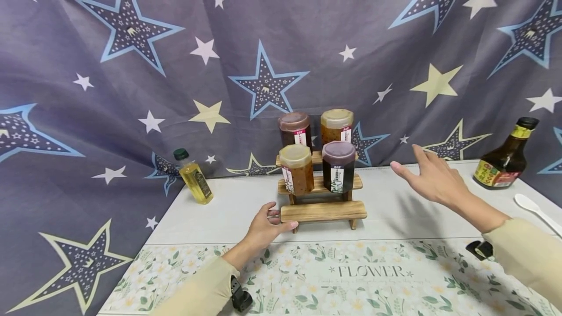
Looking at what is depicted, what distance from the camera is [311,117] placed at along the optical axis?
556 mm

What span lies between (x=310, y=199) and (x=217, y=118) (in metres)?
0.368

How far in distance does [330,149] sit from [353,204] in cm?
17.4

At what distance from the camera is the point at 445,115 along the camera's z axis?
54.5cm

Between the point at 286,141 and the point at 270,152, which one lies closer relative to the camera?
the point at 286,141

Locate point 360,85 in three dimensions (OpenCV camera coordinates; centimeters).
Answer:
(17.2, -18.7, 49.2)

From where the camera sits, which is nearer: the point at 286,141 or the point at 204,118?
the point at 286,141

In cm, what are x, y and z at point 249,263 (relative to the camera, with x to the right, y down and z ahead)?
(-8.1, 25.8, 46.5)

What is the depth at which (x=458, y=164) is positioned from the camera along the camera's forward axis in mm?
646

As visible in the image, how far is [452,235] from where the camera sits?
1.495 feet

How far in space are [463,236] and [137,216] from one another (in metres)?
0.773

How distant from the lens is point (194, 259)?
1.617 feet

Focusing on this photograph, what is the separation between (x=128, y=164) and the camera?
51.7 cm

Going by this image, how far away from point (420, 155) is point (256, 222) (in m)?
0.367

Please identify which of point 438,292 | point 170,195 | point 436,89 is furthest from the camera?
point 170,195

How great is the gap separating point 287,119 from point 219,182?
1.374 ft

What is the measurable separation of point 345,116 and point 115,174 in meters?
0.540

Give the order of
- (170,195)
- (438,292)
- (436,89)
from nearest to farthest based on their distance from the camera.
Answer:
(438,292)
(436,89)
(170,195)

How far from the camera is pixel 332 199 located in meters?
0.608

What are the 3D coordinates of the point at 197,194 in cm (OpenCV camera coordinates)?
(-26.2, 11.8, 62.6)

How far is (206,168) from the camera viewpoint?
71.0 cm

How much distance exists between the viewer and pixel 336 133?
454mm

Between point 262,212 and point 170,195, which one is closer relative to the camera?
point 262,212
